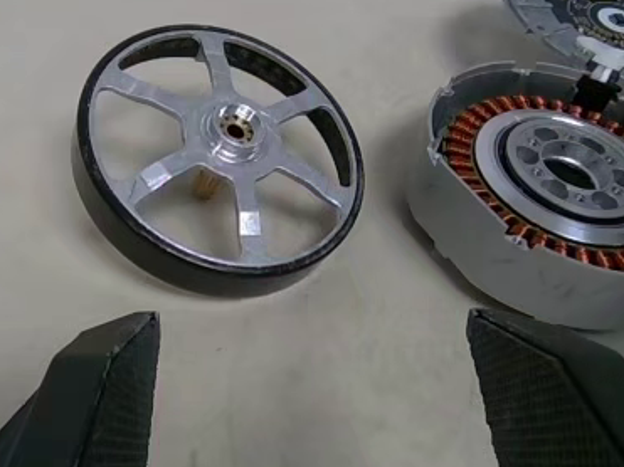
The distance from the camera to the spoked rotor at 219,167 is 16.5 cm.
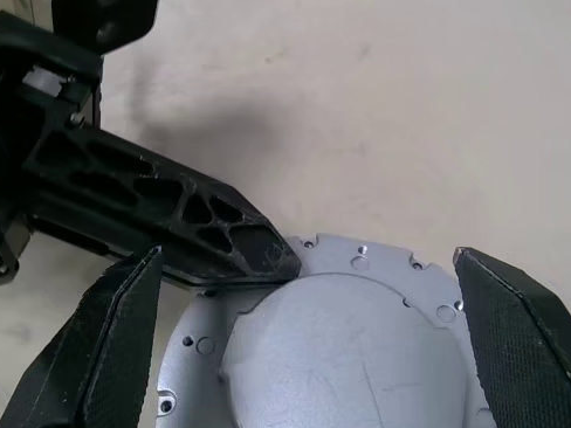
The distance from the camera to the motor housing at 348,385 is 11.1 cm.
